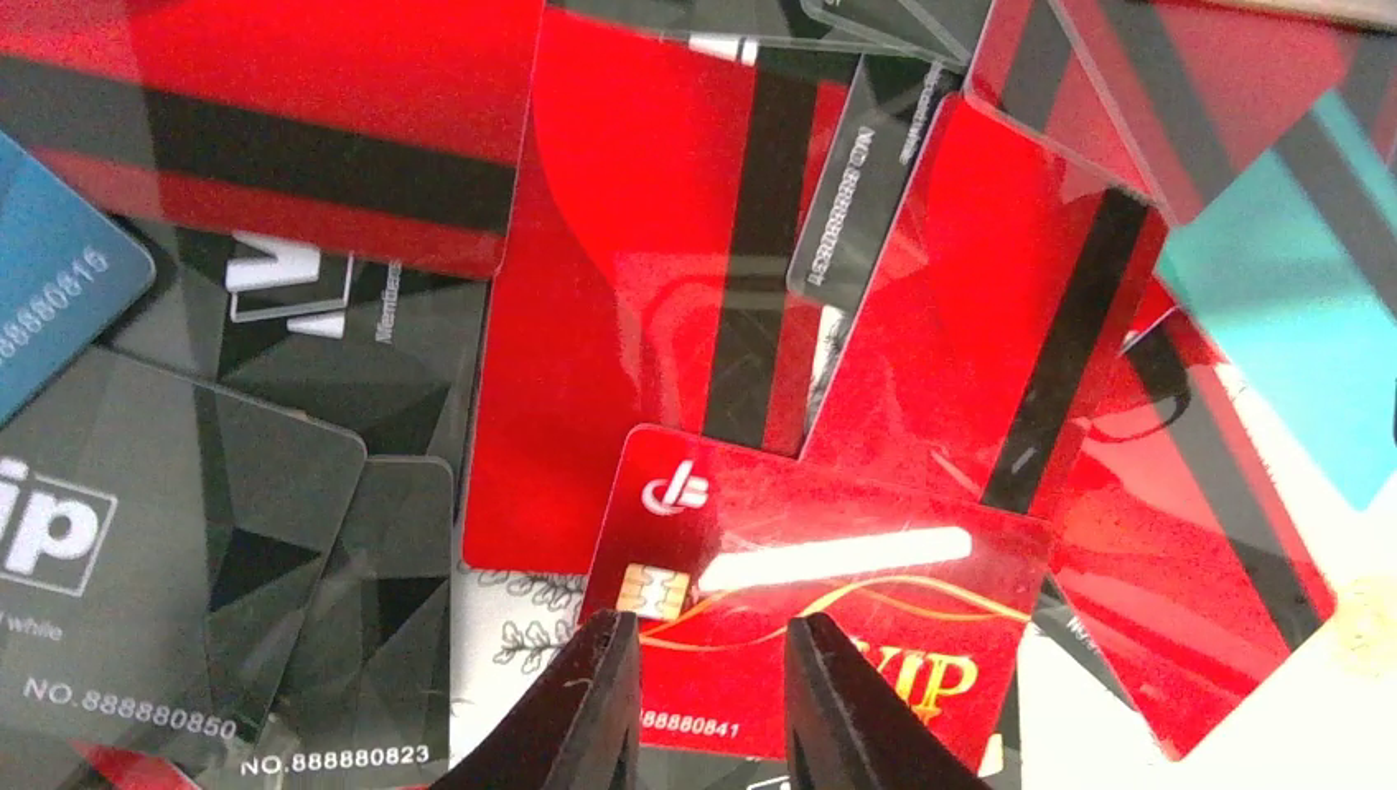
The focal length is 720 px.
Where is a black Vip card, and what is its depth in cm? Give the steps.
Location: (177, 486)
Edge pixels: (84, 740), (203, 384)
Apparent size = √((203 - 84)² + (740 - 384)²) = 375 px
Actual size ≈ 5.4 cm
Depth = focal length × actual size / apparent size = 720 × 5.4 / 375 = 10.4 cm
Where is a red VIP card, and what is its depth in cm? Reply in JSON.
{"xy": [748, 542], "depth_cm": 12.2}
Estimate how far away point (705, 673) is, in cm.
12.3
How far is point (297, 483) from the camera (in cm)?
10.3
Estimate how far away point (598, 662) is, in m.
0.078
